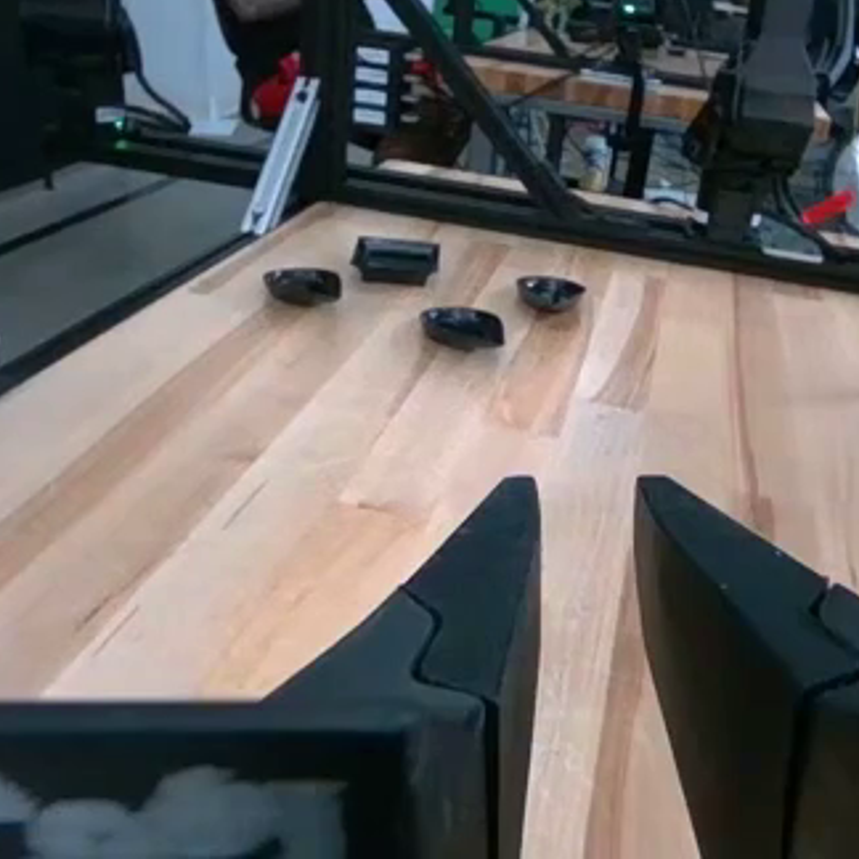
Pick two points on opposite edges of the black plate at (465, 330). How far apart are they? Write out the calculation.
Real size ≈ 4.8 cm
Opposite edges: (425, 328), (502, 328)
Size in pixels = 502 − 425 = 77 px
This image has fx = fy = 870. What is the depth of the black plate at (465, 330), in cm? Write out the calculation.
Depth = focal length × real size / size in pixels = 870 × 4.8 / 77 = 54.2 cm
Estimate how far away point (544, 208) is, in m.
0.775
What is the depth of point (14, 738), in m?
0.034
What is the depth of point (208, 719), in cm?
3.5
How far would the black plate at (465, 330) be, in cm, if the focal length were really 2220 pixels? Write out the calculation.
Depth = focal length × real size / size in pixels = 2220 × 4.8 / 77 = 138.4 cm
